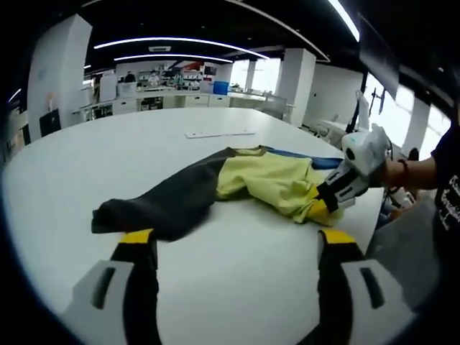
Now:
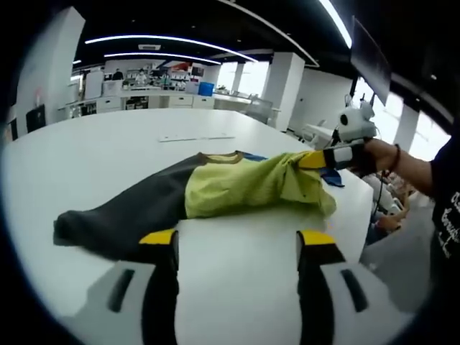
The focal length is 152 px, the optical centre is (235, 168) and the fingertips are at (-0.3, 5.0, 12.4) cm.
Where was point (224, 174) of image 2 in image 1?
[251, 165]
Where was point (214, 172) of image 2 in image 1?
[242, 163]
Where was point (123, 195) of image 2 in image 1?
[164, 184]
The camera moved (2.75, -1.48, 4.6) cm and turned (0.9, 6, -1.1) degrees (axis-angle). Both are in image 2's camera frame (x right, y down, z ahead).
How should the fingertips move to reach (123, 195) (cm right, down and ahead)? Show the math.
In image 1: (164, 184)
Lens distortion: too large to triangulate
Estimated depth ≈ 21.4 cm
Right of the camera ≈ -20.1 cm
Down from the camera ≈ 4.8 cm
From the fingertips = (right, down, depth) - fingertips = (-20.1, 4.8, 21.4) - (-0.3, 5.0, 12.4) = (-19.8, -0.2, 9.0) cm
Between the fingers? no
